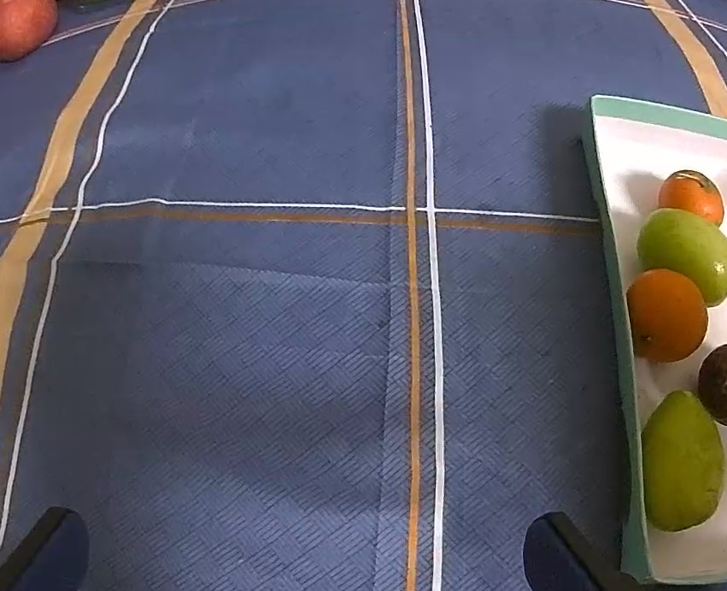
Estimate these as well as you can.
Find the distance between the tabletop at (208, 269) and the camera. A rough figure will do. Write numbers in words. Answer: twenty-four centimetres
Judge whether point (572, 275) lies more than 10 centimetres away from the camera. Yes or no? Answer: yes
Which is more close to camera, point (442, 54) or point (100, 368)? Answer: point (100, 368)
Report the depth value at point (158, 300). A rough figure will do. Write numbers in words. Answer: twenty-four centimetres
